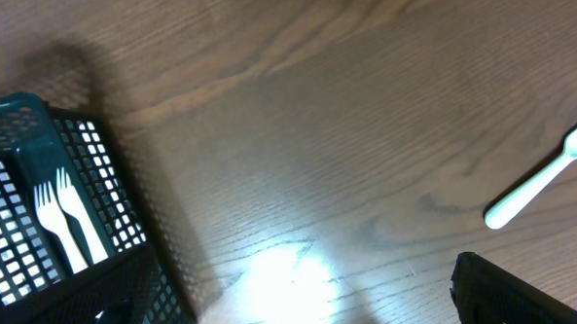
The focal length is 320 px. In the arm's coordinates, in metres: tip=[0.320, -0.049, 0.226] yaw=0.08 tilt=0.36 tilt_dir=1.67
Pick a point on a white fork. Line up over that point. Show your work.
White fork: at (70, 202)
Spot straight below the gripper: (305, 174)
Offset right in the picture ≈ -0.247 m
Offset up in the picture ≈ -0.030 m
Picture right, in the arm's axes = (cos(yaw), sin(yaw)) = (cos(0.08), sin(0.08)) = (0.997, 0.080)
Picture up, in the arm's axes = (-sin(yaw), cos(yaw)) = (-0.080, 0.997)
Move = offset right * picture right + offset up * picture up = -0.247 * (0.997, 0.080) + (-0.030) * (-0.080, 0.997) = (-0.244, -0.050) m
New position = tip + move = (0.320, -0.049) + (-0.244, -0.050) = (0.076, -0.099) m
Distance to move = sqrt((-0.244)^2 + (-0.050)^2) = 0.249 m
Already lined up (within 0.02 m)? 0.249 >= 0.02, so no
